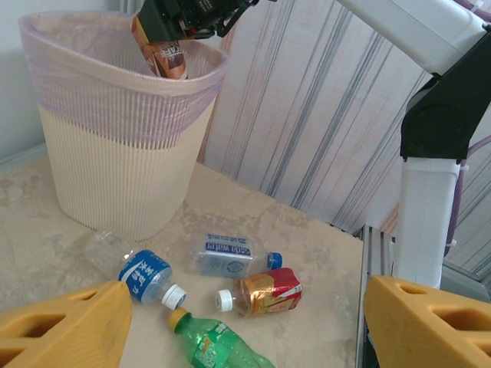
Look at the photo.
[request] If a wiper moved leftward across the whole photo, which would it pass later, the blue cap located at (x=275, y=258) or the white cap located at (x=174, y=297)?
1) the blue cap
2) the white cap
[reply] 2
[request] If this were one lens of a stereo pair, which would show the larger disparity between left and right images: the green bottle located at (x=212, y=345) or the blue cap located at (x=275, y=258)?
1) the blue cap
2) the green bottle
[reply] 2
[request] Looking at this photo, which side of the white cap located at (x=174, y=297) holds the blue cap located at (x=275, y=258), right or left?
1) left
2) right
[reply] 2
